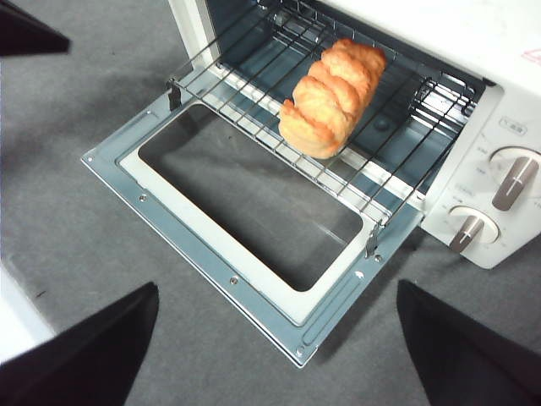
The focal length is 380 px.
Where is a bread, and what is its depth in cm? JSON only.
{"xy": [333, 95], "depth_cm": 30.7}
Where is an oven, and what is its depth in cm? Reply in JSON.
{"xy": [290, 232], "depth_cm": 38.0}
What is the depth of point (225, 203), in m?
0.40
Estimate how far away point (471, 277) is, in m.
0.34
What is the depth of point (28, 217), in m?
0.41
